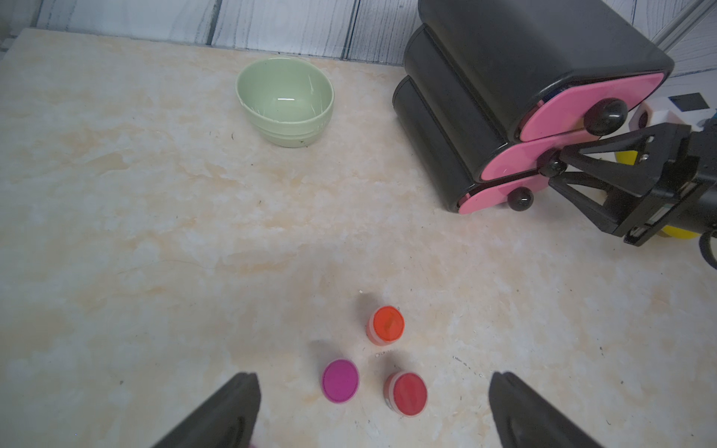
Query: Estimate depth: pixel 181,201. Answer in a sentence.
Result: Pixel 181,201 lies at roughly 27.7 cm from the camera.
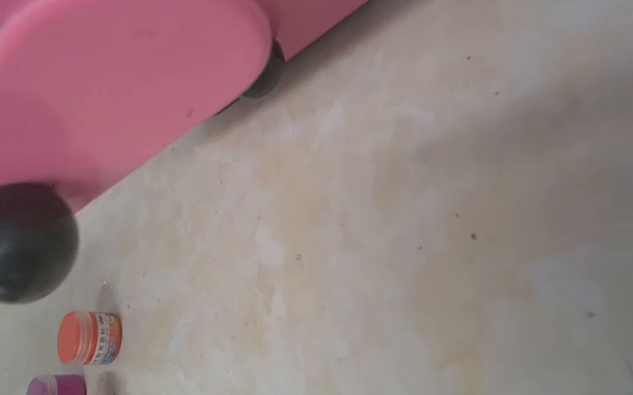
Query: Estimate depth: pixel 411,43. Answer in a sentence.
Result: Pixel 411,43 lies at roughly 20.0 cm from the camera.
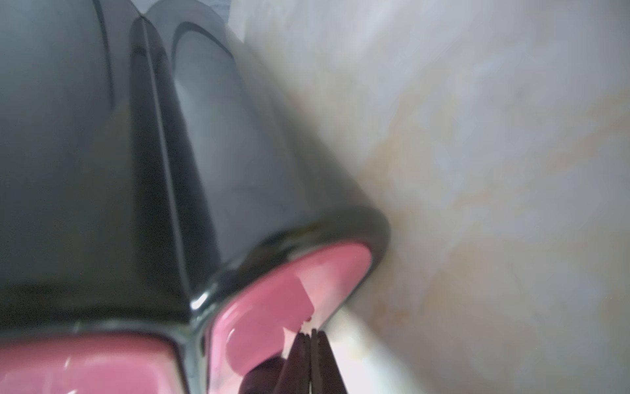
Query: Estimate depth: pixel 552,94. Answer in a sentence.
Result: Pixel 552,94 lies at roughly 3.9 cm from the camera.
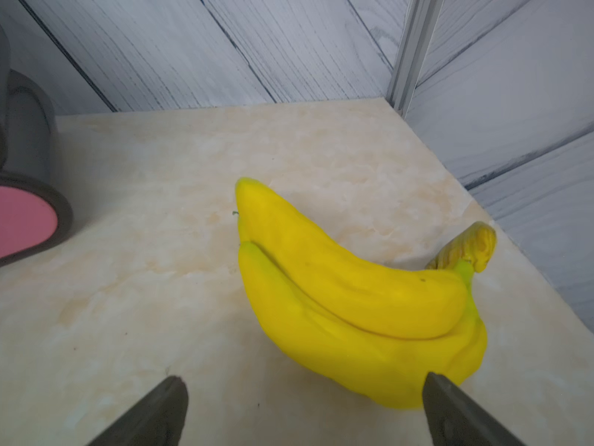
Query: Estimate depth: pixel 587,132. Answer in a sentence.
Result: Pixel 587,132 lies at roughly 20.9 cm from the camera.
